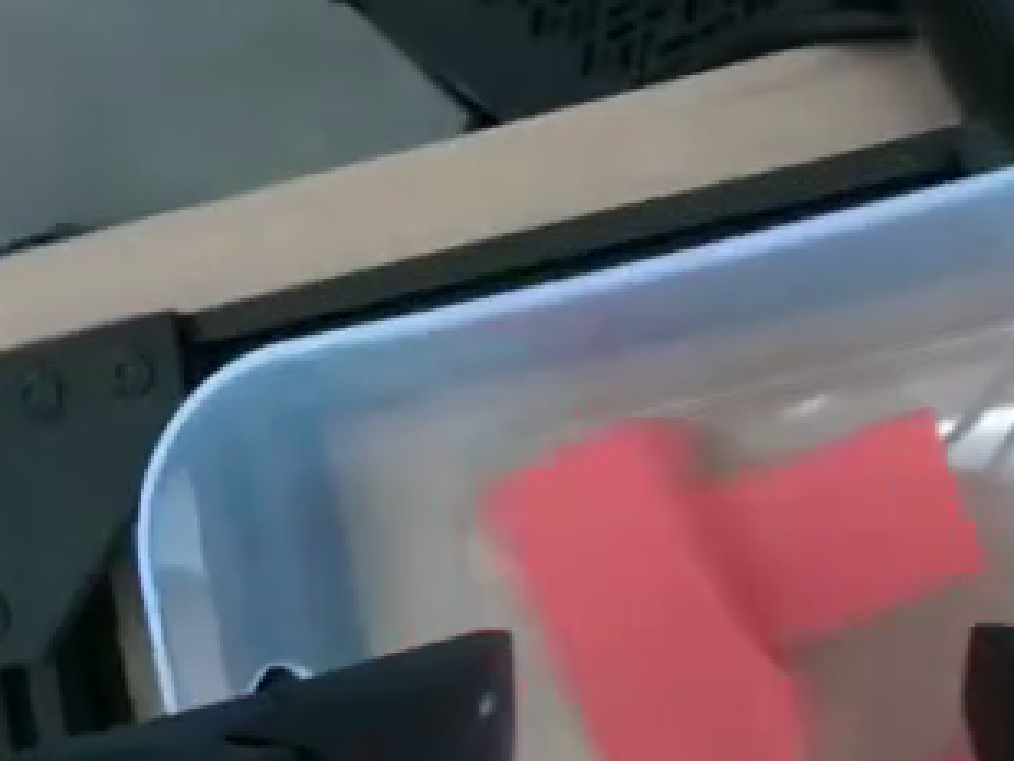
What's the depth to the red block located at (848, 533)? Roughly is fine. Write numbers in words.
Seven inches.
With the gripper opened to 2 inches, will the red block located at (848, 533) fit between the fingers? Yes or no?
Yes.
